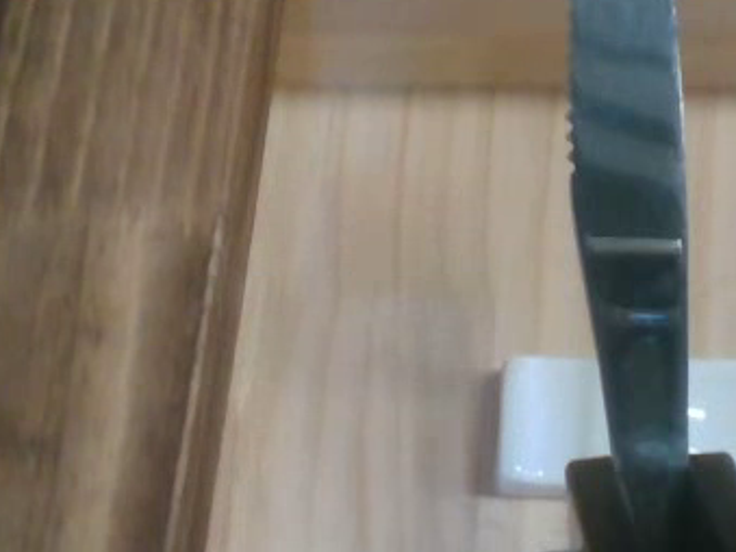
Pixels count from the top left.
* **foreground pick, the spot at pixel [94, 320] vs the spot at pixel [580, 474]:** spot at pixel [580, 474]
* **camera range to the spot at pixel [200, 153] (inches):** 9.5
* **Distance (the spot at pixel [283, 533], the spot at pixel [509, 350]) (inches):** 2.8
* **distant one of the spot at pixel [226, 198], the spot at pixel [509, 350]:** spot at pixel [509, 350]
* **camera depth of the spot at pixel [285, 185] (inches):** 13.9
* **lens-to-spot at pixel [283, 533] distance (inches):** 12.6
